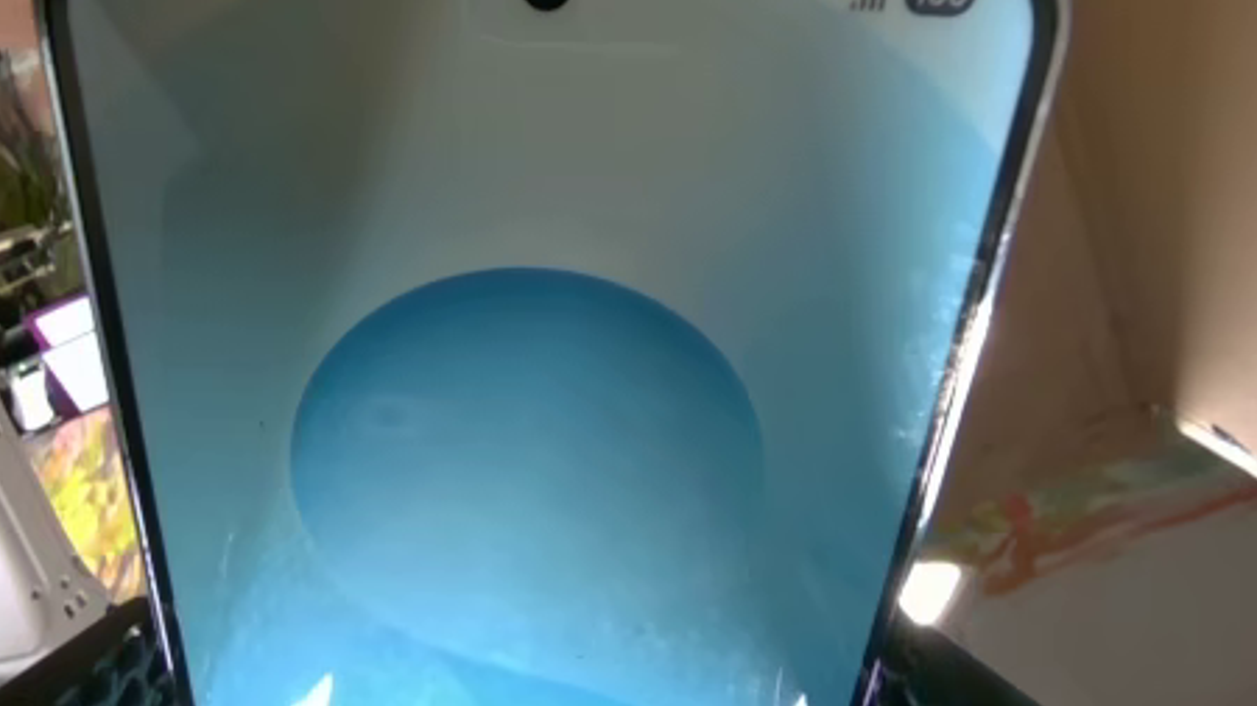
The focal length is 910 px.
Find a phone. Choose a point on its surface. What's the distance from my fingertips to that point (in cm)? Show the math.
Where the fingertips would meet: pixel (517, 644), depth: about 9.5 cm
Phone: pixel (554, 163), depth: about 6.4 cm
Forward = object depth - fingertip depth = 6.4 - 9.5 = -3.1 cm
Right of the fingertips: about 0.3 cm
Down from the fingertips: about -4.5 cm
Total distance = sqrt(forward^2 + right^2 + down^2) = sqrt((-3.1)^2 + 0.3^2 + (-4.5)^2) = 5.5 cm
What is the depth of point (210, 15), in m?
0.061
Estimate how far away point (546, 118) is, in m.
0.063
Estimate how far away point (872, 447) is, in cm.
7.4
